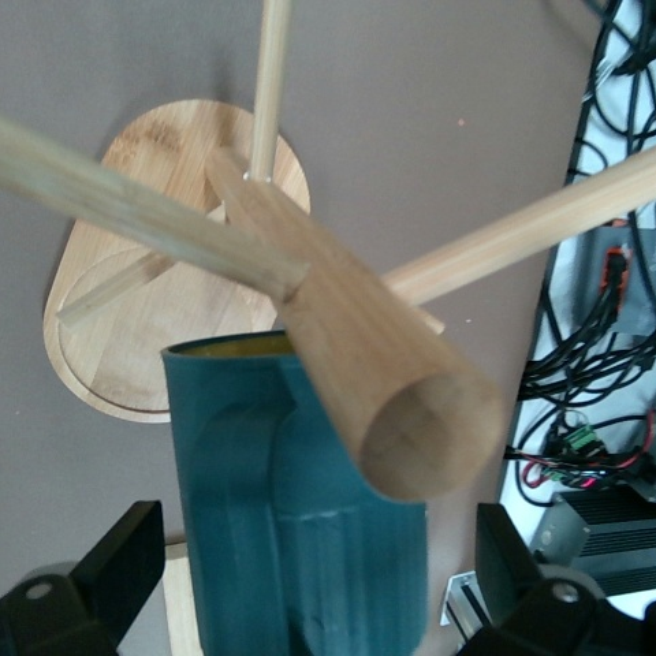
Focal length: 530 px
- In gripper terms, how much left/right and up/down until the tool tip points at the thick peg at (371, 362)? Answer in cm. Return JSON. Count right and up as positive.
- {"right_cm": 1.3, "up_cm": 6.5}
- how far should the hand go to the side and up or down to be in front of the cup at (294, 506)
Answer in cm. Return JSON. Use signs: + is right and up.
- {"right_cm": -0.2, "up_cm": 3.0}
